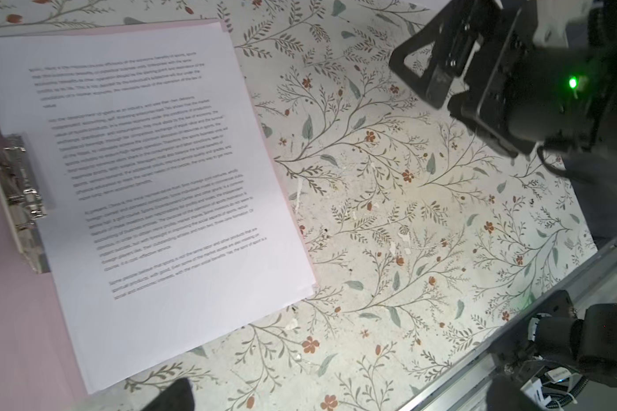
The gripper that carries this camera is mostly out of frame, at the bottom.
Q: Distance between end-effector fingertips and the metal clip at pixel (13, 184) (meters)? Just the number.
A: 0.327
